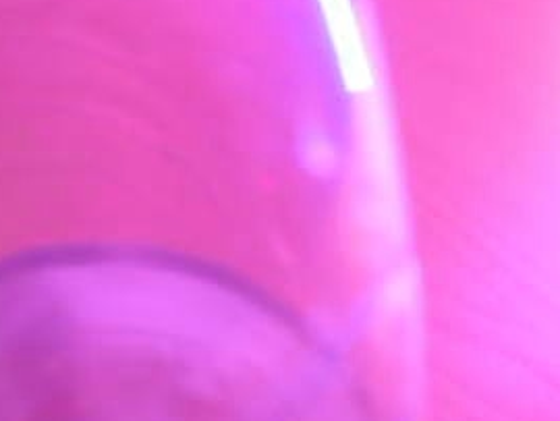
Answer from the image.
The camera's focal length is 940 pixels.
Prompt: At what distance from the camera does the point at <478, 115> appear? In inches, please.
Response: 16.8 in

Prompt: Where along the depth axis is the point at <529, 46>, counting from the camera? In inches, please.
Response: 18.8 in

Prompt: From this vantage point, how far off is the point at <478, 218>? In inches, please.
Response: 14.4 in

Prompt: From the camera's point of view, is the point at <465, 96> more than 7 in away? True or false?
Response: true

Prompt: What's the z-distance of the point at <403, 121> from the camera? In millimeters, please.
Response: 421 mm

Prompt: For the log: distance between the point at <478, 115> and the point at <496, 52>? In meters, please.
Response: 0.059 m

